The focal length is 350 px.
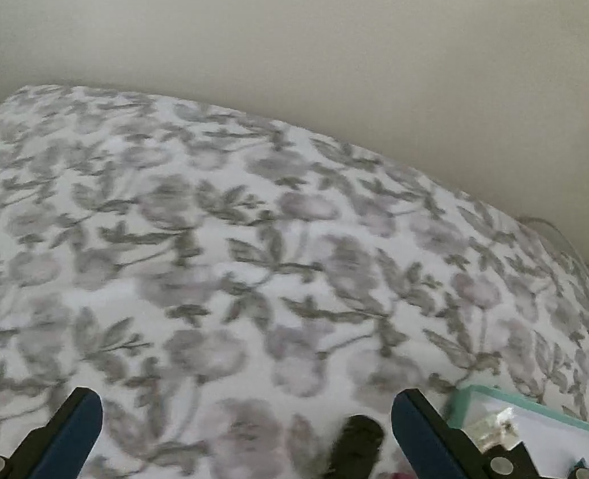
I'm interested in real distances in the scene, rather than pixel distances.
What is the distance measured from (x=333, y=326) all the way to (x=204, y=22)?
0.443 metres

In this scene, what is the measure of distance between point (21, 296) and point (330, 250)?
1.054 feet

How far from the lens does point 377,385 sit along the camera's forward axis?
0.278m

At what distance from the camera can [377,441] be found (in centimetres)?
23.0

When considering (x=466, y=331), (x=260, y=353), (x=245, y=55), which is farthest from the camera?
(x=245, y=55)

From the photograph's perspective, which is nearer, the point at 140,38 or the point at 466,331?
the point at 466,331

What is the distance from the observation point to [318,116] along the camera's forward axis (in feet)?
1.608

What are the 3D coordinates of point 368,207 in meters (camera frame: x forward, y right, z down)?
(0.404, 0.087, -0.039)

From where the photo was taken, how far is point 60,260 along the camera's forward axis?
304 millimetres

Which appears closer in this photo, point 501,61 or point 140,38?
point 501,61

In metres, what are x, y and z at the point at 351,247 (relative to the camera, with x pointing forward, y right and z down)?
(0.363, 0.059, 0.007)

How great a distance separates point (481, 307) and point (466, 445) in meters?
0.313

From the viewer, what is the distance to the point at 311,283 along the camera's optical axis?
1.078 ft

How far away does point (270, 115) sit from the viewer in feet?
1.673

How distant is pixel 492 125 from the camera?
40.8cm

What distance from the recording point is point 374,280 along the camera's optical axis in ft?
1.121

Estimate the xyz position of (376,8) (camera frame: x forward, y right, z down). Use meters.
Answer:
(0.359, 0.110, -0.289)

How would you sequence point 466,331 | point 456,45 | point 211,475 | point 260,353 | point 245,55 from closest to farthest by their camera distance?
point 211,475
point 260,353
point 466,331
point 456,45
point 245,55

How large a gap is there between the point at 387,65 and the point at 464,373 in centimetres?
37.1

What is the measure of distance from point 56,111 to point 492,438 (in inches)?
28.80

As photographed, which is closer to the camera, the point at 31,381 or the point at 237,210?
the point at 31,381

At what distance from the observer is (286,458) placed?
0.756ft

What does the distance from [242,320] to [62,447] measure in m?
0.233
